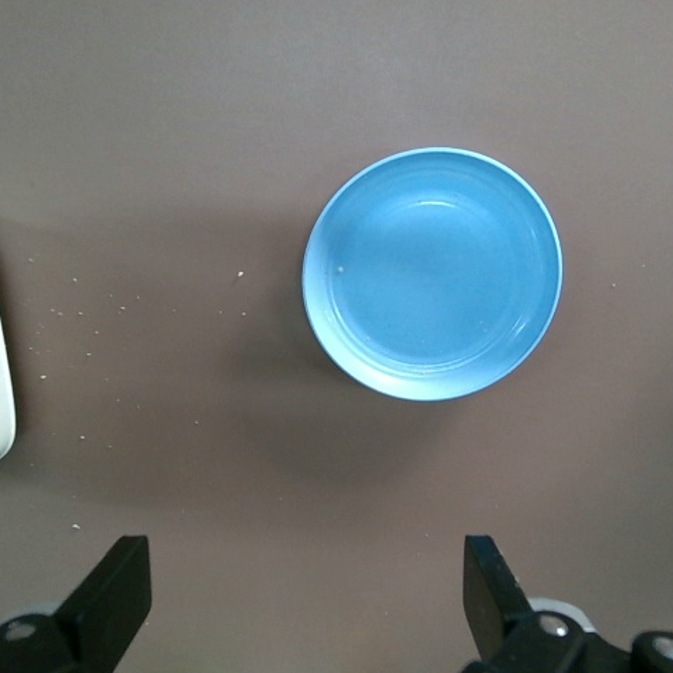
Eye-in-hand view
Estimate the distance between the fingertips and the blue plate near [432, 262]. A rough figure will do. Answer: Approx. 306 mm.
